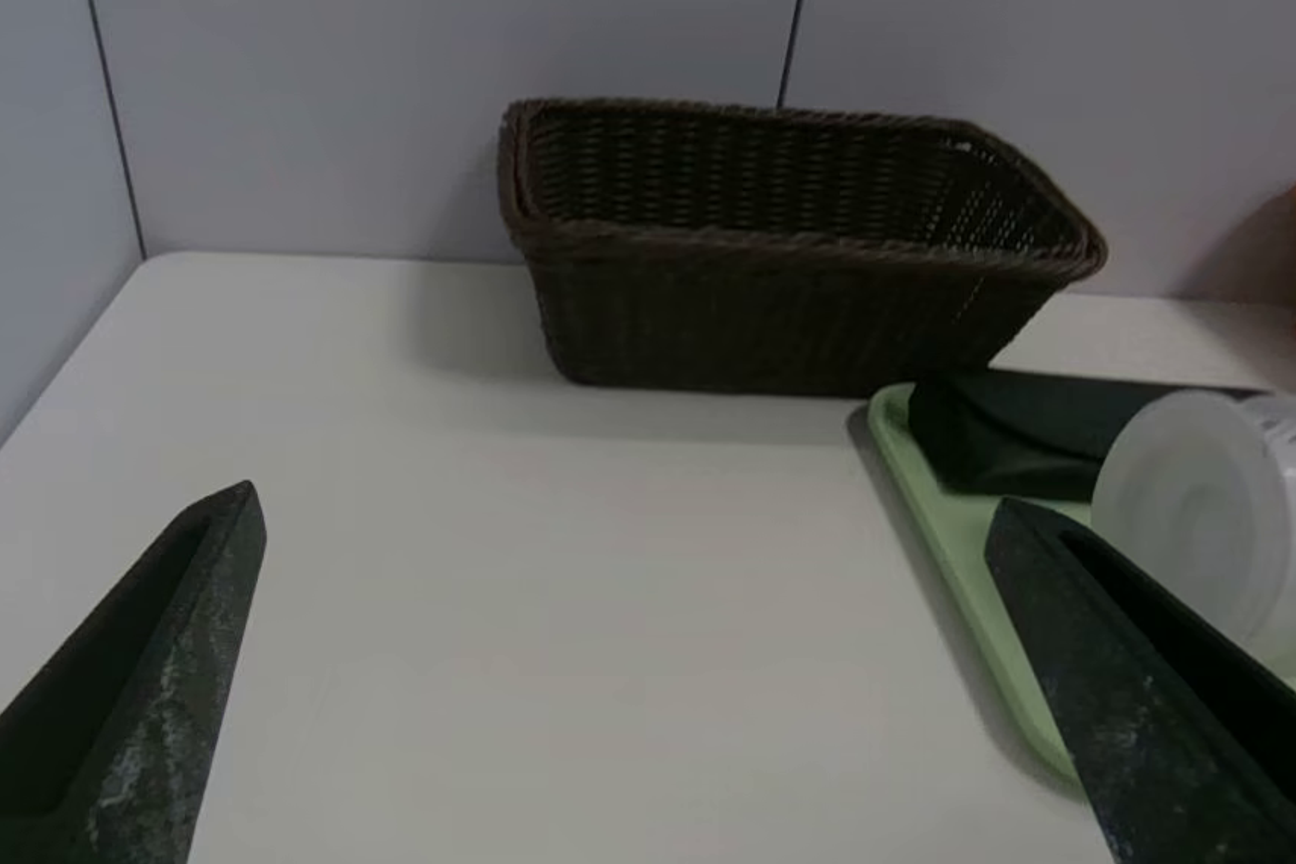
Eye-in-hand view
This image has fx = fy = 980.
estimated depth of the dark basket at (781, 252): 439 mm
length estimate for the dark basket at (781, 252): 271 mm
